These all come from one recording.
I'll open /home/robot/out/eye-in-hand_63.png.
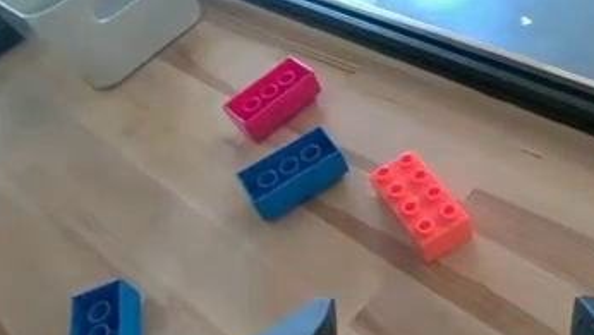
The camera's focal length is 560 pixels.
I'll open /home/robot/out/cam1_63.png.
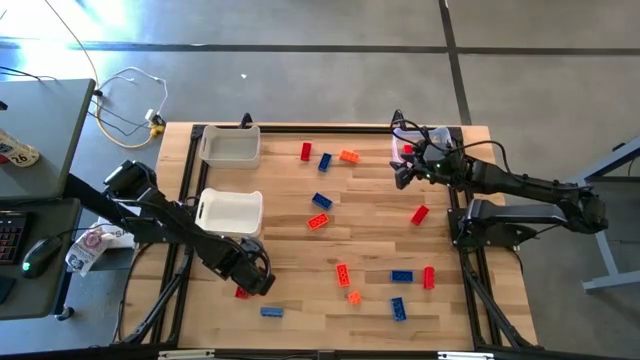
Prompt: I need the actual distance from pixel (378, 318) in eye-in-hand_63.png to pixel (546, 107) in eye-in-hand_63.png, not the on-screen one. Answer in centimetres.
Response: 17.6 centimetres

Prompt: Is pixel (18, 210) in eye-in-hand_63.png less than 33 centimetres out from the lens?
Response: no

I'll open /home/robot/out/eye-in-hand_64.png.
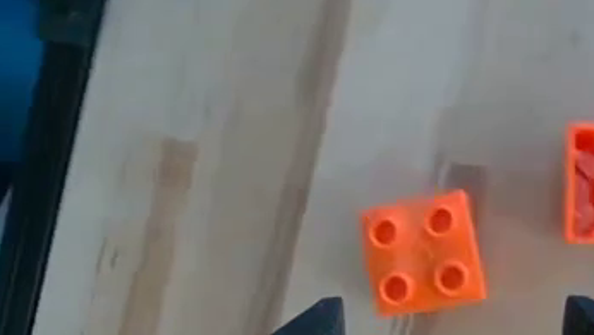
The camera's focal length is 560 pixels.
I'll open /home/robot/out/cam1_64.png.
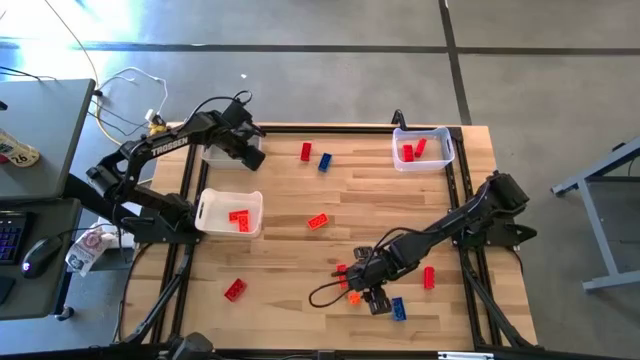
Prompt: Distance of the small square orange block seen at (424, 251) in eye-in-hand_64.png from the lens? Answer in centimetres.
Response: 15.2 centimetres

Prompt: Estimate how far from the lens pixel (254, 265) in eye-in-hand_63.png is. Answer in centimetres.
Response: 35.3 centimetres

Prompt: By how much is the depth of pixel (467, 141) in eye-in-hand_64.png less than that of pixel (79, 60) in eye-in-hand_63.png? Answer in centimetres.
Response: 34.9 centimetres

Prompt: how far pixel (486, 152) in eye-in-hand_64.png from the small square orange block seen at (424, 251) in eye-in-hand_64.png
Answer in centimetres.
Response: 4.1 centimetres

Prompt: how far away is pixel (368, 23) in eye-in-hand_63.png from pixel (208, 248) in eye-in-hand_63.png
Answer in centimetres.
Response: 22.0 centimetres

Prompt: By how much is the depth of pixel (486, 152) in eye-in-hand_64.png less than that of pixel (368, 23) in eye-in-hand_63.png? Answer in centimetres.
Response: 28.9 centimetres

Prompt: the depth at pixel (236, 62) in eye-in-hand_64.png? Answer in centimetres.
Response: 20.6 centimetres

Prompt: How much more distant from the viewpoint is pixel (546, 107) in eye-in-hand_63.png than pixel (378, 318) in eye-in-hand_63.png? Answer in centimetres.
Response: 4.6 centimetres

